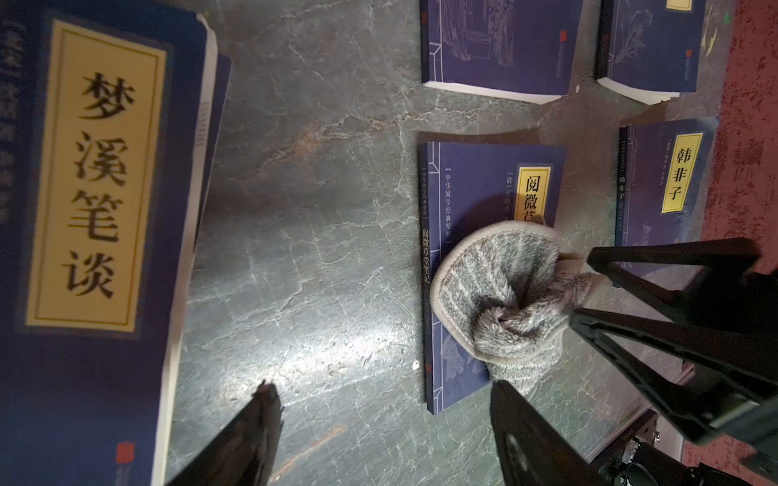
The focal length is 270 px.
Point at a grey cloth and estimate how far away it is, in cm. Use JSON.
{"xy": [509, 289], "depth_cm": 20.7}
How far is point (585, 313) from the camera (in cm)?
17.7
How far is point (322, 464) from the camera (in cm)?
17.7
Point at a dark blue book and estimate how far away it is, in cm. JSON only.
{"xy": [649, 31], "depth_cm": 28.6}
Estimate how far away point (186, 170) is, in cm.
9.6
